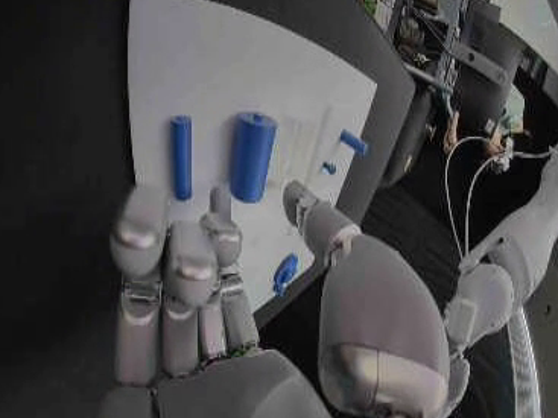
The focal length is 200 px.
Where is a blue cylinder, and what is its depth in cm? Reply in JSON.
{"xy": [253, 140], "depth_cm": 15.5}
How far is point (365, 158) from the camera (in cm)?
43.8
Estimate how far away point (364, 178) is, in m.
0.516
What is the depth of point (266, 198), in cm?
24.7
